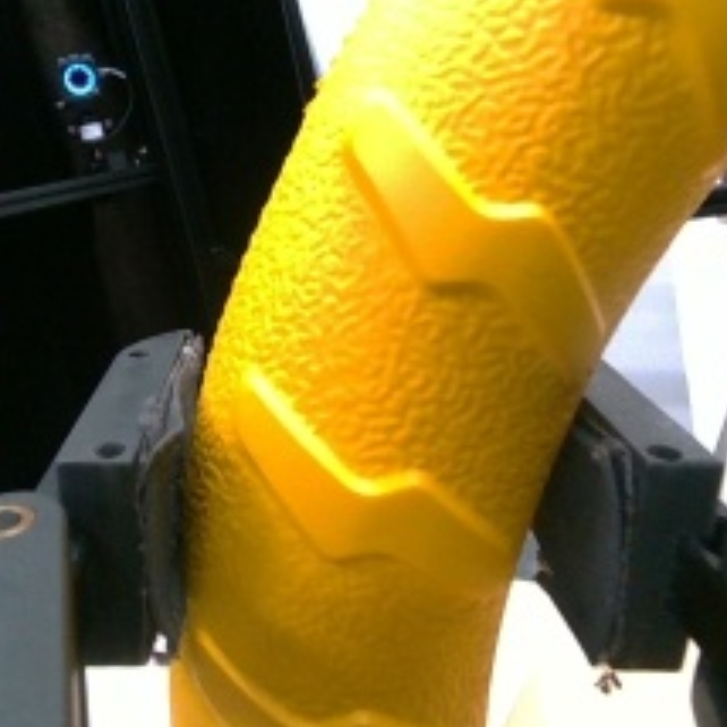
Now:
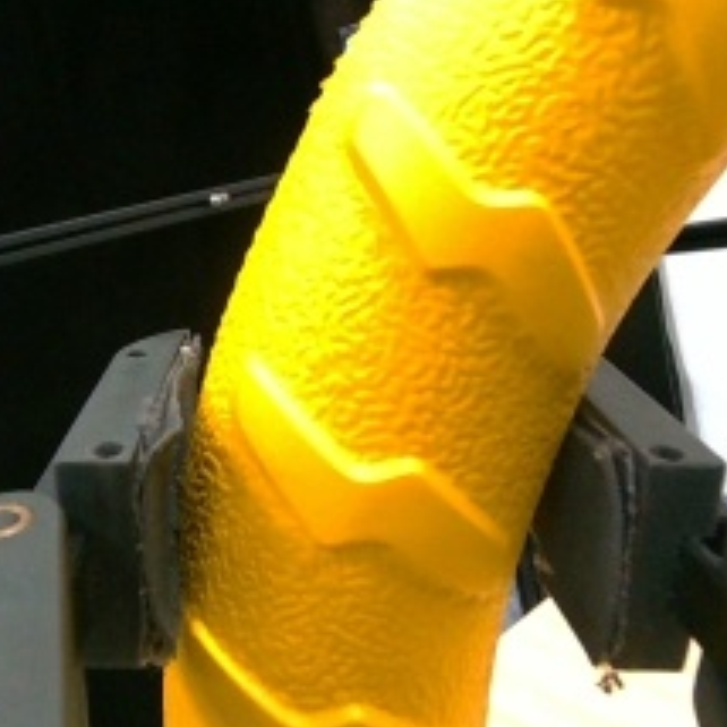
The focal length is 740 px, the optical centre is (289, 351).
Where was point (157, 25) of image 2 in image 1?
out of view
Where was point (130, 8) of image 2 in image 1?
out of view
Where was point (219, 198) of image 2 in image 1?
out of view
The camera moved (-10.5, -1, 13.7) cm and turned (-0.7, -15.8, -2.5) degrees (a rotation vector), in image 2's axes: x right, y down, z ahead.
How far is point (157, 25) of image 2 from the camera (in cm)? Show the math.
Match in image 1: out of view, so can't triangulate
Depth by eye ≈ 116.5 cm
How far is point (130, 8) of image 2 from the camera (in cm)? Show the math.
Match in image 1: out of view, so can't triangulate
Depth by eye ≈ 113.7 cm
